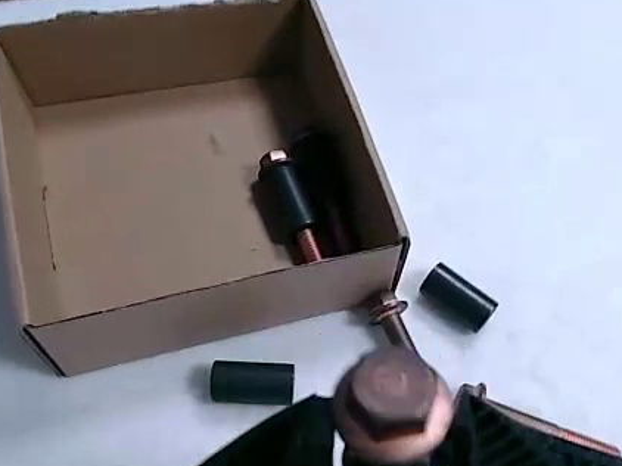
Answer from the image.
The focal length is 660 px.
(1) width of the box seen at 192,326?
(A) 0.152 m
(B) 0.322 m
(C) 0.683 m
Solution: A
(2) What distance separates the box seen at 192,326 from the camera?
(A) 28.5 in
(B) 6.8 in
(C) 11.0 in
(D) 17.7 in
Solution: C
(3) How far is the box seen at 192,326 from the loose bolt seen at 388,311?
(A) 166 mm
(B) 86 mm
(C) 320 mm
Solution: B
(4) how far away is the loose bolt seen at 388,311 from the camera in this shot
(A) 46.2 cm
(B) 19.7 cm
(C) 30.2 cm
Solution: C
